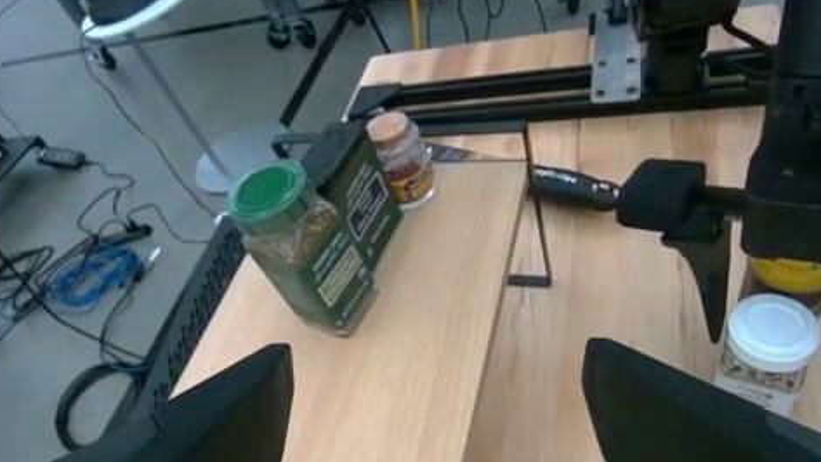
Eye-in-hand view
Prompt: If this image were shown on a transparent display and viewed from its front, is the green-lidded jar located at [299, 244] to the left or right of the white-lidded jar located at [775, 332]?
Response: left

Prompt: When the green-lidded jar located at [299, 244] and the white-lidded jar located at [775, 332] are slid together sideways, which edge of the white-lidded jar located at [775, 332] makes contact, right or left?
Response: left

